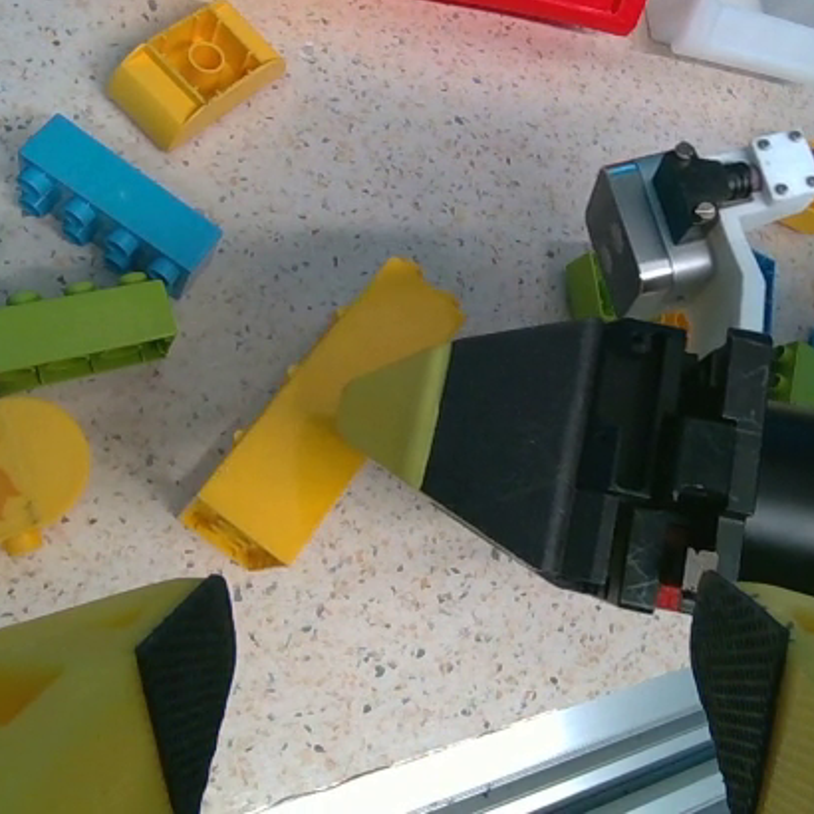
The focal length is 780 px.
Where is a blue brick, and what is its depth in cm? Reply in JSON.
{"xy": [118, 205], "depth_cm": 24.7}
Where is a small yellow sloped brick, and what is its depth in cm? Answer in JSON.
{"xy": [197, 68], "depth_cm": 28.1}
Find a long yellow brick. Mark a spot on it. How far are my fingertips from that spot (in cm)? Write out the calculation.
Where the fingertips would meet: pixel (464, 620), depth ≈ 9.3 cm
Long yellow brick: pixel (306, 443), depth ≈ 25.3 cm
Forward = object depth − fingertip depth = 25.3 − 9.3 = 16.0 cm
Right of the fingertips ≈ -5.0 cm
Down from the fingertips ≈ 0.1 cm
Distance = √(forward² + right² + down²) = √(16.0² + (-5.0)² + 0.1²) = 16.8 cm
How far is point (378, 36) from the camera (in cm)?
34.9
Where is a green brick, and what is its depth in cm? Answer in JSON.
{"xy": [54, 332], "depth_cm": 22.8}
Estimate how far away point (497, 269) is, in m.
0.34
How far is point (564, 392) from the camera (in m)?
0.18
